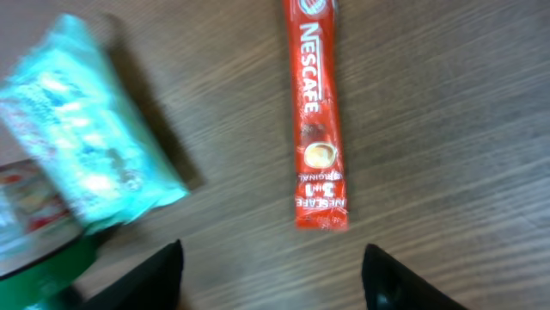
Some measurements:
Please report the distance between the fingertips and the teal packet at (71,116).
about 15.3 cm
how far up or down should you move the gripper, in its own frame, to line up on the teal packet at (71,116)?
up: 2.2 cm
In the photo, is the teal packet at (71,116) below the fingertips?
no
